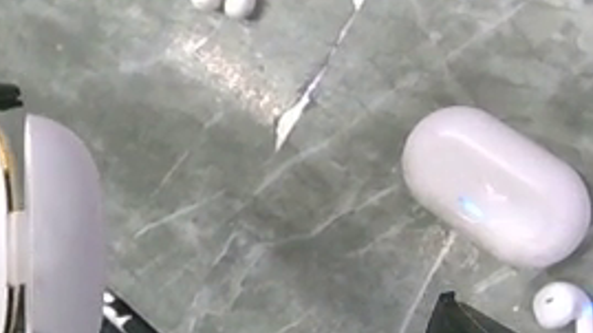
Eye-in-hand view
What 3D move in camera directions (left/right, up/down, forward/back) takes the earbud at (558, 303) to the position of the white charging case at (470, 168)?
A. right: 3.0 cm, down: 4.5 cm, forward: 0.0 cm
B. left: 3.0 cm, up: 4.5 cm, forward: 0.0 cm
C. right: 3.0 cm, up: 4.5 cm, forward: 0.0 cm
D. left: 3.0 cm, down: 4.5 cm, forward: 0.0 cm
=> B
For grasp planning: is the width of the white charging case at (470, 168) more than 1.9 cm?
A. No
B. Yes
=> B
